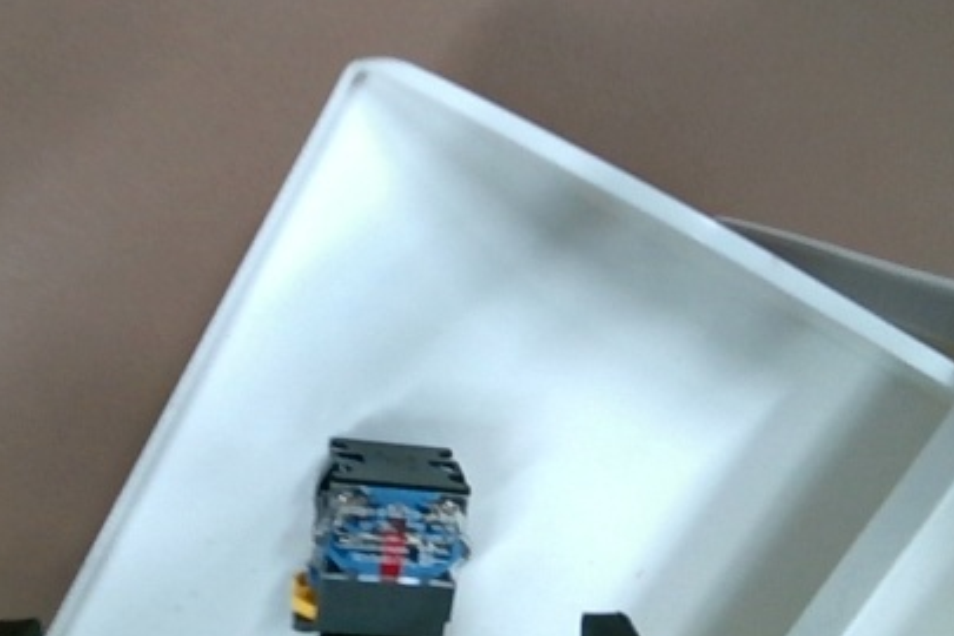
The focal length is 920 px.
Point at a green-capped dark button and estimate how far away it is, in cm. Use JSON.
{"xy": [380, 615], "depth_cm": 21.9}
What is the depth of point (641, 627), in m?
0.26
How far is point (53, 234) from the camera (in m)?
0.30
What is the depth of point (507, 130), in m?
0.18
